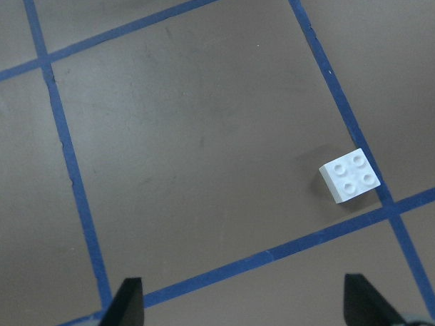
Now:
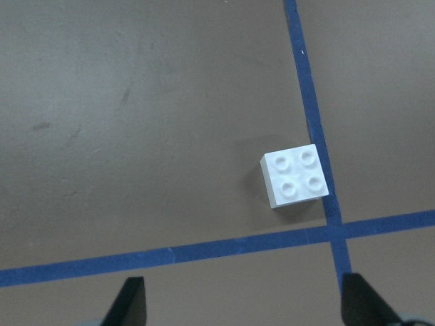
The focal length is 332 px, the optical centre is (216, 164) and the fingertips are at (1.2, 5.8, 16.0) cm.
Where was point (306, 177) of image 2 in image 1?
[360, 175]
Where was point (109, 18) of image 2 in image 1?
[171, 82]
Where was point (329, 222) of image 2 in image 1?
[384, 204]
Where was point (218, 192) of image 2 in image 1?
[292, 200]
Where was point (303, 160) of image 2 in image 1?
[355, 162]
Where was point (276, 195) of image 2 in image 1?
[340, 194]
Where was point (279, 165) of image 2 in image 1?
[338, 170]
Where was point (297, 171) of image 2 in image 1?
[352, 172]
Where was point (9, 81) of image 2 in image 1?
[111, 151]
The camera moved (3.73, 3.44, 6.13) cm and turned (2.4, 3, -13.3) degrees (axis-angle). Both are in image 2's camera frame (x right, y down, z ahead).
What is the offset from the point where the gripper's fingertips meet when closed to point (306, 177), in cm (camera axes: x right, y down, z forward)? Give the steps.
In image 1: (360, 175)
Lens distortion: small
Without the rotation = (360, 175) rotated by (-2.4, -3, 13.3) degrees = (333, 219)
Shift in y = 219 − 177 = 42 px
Pixels from centre = 219 − 164 = 55 px
Depth = (focal length × move down − pixels from centre × move ahead) / shift = (332 × 3.44 − 55 × 6.13) / 42 = (1142.08 − 337.15) / 42 = 804.93 / 42 = 19.2 cm
Right of the camera = (x − centre x) × depth / focal length = (306 − 216) × 19.2 / 332 = 5.2 cm
Down from the camera = (y − centre y) × depth / focal length = (177 − 164) × 19.2 / 332 = 0.8 cm
From the fingertips = (right, down, depth) − fingertips = (5.2, 0.8, 19.2) − (1.2, 5.8, 16.0) = (4.0, -5.0, 3.2) cm
Would closing now pinch that exact spot? no
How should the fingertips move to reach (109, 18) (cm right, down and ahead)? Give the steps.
In image 1: (171, 82)
Lens distortion: small
Without the rotation = (171, 82) rotated by (-2.4, -3, 13.3) degrees = (172, 86)
Shift in y = 86 − 18 = 68 px
Pixels from centre = 86 − 164 = -78 px
Depth = (focal length × move down − pixels from centre × move ahead) / shift = (332 × 3.44 − (-78) × 6.13) / 68 = (1142.08 − (-478.14)) / 68 = 1620.22 / 68 = 23.8 cm
Right of the camera = (x − centre x) × depth / focal length = (109 − 216) × 23.8 / 332 = -7.7 cm
Down from the camera = (y − centre y) × depth / focal length = (18 − 164) × 23.8 / 332 = -10.5 cm
From the fingertips = (right, down, depth) − fingertips = (-7.7, -10.5, 23.8) − (1.2, 5.8, 16.0) = (-8.9, -16.3, 7.8) cm
Would closing now pinch that exact spot? no
